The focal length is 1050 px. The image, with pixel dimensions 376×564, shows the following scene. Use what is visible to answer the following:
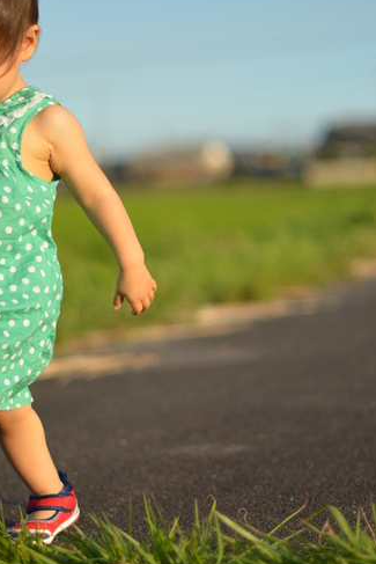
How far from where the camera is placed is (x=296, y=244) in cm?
1054

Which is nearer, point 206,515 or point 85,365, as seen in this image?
point 206,515

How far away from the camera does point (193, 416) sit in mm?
3698

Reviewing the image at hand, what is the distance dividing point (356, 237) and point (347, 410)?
8.59 metres

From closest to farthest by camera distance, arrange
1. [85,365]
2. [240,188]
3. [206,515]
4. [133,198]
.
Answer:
[206,515], [85,365], [133,198], [240,188]

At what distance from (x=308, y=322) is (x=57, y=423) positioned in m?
2.91

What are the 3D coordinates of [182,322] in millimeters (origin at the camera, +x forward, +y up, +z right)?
(6485, -249, -37)

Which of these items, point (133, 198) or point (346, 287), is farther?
point (133, 198)

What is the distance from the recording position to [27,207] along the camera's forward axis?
7.31ft

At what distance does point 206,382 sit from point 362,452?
1.41 metres

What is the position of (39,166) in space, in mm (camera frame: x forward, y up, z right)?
(2301, 256, -327)

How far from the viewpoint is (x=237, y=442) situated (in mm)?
3229

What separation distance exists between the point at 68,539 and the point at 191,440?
122cm

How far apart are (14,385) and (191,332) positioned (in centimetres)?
393

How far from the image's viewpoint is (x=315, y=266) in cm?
918

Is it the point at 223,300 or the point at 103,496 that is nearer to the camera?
the point at 103,496

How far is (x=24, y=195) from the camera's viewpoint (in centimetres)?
222

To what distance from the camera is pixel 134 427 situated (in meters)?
3.55

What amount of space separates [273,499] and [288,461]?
16.2 inches

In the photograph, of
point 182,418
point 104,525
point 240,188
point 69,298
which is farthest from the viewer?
point 240,188

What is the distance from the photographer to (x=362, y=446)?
3.12 meters

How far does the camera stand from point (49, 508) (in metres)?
2.29

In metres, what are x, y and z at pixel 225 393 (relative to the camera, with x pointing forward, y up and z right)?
(4.13, -0.43, 0.14)
